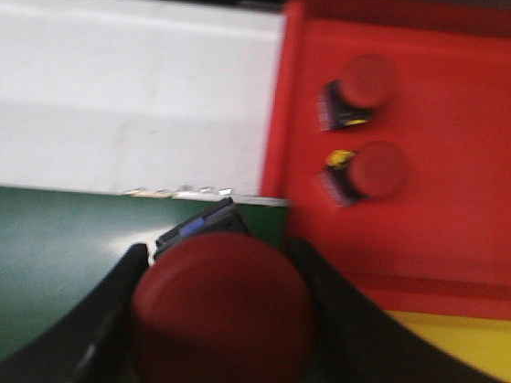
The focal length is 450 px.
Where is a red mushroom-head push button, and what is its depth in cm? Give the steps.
Pixel: (220, 310)
Opposite edges: (132, 307), (311, 307)
Size in pixels = 311 - 132 = 179 px
Real size ≈ 3.4 cm
Distance from the camera = focal length · real size / size in pixels = 450 · 3.4 / 179 = 8.5 cm
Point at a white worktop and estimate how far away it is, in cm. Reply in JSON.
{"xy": [100, 100], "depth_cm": 38.2}
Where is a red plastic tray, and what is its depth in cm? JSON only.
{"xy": [456, 210], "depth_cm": 36.1}
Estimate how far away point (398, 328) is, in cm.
7.4
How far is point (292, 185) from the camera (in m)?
0.36
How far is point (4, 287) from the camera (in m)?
0.28
